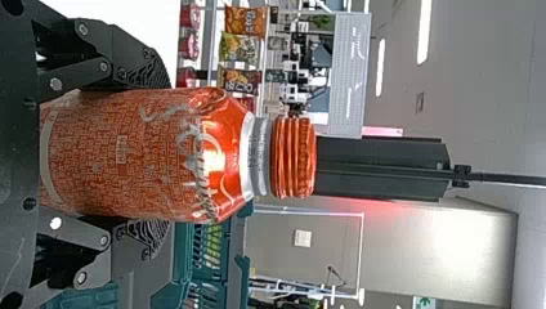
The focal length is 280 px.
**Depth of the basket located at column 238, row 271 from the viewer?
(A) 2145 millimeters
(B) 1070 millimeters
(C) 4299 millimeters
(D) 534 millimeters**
D

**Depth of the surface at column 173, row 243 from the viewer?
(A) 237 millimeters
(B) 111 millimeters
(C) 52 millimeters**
A

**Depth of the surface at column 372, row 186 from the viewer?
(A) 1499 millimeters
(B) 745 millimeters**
A

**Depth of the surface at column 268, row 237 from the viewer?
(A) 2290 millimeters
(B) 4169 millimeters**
A

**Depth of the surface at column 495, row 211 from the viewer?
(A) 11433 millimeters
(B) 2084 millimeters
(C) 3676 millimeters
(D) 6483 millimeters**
B

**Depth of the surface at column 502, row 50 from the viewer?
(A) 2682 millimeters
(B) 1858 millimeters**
A

